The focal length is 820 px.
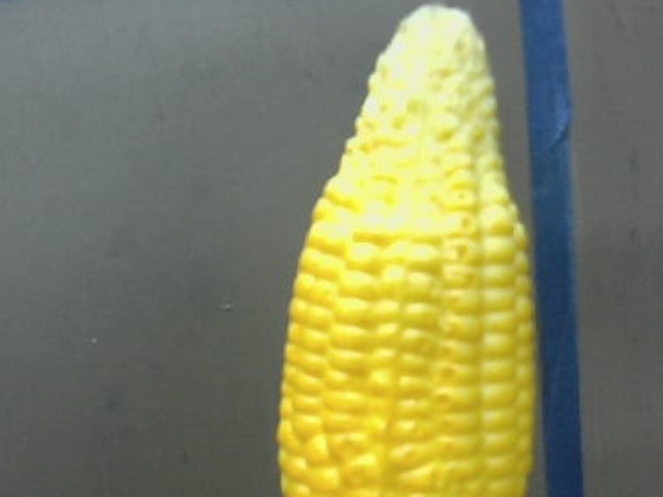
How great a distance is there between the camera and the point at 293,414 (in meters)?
0.140

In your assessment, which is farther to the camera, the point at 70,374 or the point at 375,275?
the point at 70,374

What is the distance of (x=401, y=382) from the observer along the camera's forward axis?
5.15 inches

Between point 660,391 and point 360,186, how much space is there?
0.121 metres

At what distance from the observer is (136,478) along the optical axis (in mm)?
230

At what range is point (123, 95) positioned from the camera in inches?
8.51

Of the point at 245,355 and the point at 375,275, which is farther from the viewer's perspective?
the point at 245,355

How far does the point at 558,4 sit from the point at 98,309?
0.142 meters

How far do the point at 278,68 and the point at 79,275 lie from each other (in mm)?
77

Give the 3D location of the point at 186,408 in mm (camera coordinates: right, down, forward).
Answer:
(-40, 44, 226)

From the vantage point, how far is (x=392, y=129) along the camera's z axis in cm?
13.7

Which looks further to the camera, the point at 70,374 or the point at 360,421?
the point at 70,374

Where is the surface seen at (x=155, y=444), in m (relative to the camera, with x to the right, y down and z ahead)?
(-0.049, 0.055, 0.228)

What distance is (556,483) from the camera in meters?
0.219

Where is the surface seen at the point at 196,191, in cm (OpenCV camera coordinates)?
(-3.5, -1.5, 21.8)

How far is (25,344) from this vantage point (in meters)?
0.228

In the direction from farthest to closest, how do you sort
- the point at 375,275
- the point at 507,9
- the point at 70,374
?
the point at 70,374, the point at 507,9, the point at 375,275

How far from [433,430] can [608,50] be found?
11.8 centimetres

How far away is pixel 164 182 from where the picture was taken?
218 millimetres

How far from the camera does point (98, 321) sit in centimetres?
22.5

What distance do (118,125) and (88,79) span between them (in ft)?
0.046

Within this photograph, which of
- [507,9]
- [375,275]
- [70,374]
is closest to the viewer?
[375,275]
